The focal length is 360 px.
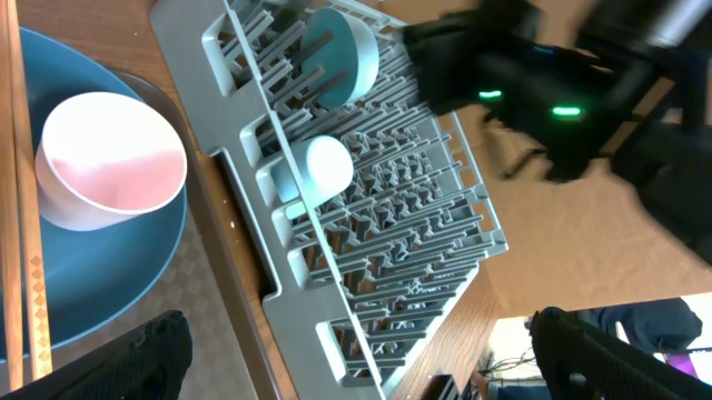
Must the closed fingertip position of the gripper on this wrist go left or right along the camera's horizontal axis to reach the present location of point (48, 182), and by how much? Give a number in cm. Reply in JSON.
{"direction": "left", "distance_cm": 16.7}

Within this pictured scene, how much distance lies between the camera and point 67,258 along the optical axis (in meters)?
0.245

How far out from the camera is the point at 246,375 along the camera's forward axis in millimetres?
320

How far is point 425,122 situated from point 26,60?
0.602 meters

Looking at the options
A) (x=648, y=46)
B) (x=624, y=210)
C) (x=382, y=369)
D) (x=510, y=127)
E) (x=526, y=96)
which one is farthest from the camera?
(x=624, y=210)

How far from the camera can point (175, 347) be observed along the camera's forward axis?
8.8 cm

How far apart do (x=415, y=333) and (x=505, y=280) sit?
0.482 meters

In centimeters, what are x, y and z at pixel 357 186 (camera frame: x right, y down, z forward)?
(-0.1, -2.0, 50.8)

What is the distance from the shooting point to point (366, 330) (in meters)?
0.454

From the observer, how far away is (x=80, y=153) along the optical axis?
0.754ft

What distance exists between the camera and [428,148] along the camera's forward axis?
0.726 meters

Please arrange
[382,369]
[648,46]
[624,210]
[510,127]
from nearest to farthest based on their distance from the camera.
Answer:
1. [648,46]
2. [510,127]
3. [382,369]
4. [624,210]

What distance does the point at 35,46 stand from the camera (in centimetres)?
23.5

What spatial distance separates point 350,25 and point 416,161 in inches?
13.19

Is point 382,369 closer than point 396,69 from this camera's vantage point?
Yes

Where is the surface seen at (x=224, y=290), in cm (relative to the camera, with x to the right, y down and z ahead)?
(-12.2, 8.2, 32.6)

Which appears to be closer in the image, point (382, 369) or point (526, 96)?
point (526, 96)

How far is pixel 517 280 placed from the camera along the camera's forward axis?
32.46 inches

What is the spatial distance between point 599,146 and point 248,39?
0.329 m

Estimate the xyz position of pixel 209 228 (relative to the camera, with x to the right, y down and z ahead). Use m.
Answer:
(-0.137, 0.026, 0.332)

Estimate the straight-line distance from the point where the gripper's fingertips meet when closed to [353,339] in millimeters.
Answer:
256

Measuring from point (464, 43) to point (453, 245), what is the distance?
1.286ft

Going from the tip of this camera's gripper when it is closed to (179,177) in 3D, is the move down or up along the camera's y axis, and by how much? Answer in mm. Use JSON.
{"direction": "up", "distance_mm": 49}

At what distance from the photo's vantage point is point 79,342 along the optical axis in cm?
23.8

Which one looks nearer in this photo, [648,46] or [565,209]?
[648,46]

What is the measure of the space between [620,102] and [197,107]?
336 mm

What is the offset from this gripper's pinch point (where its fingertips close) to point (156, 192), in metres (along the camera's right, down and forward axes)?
(-0.130, -0.039, 0.137)
